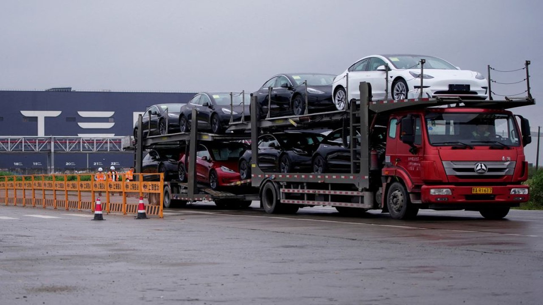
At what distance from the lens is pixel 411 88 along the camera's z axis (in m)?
17.5

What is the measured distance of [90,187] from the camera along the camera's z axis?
2562 centimetres

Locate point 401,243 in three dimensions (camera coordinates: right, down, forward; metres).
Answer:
(2.00, 1.41, 12.77)

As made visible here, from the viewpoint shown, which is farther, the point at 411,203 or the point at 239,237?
the point at 411,203

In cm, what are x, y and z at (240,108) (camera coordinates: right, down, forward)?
(-93, -130, 2452)

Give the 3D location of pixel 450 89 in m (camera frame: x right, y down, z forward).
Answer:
(3.78, -1.33, 17.44)

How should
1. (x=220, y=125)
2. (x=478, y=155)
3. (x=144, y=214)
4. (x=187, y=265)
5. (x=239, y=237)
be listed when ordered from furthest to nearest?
(x=220, y=125) → (x=144, y=214) → (x=478, y=155) → (x=239, y=237) → (x=187, y=265)

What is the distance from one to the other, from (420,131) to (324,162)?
11.2 ft

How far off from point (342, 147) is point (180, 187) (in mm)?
8871

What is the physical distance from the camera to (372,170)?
18516mm

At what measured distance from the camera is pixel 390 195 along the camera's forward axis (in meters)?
18.1

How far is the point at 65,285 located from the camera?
841 cm

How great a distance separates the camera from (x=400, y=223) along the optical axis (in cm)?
1727

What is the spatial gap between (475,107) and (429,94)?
1.19 m

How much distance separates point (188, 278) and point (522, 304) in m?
3.57

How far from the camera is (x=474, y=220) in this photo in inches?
717

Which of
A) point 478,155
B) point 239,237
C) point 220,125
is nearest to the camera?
point 239,237

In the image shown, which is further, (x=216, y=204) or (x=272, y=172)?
(x=216, y=204)

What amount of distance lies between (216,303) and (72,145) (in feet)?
240

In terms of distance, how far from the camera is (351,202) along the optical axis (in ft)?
64.0

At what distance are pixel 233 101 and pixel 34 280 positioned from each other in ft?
53.7

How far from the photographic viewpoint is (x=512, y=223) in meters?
17.0

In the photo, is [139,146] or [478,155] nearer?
[478,155]
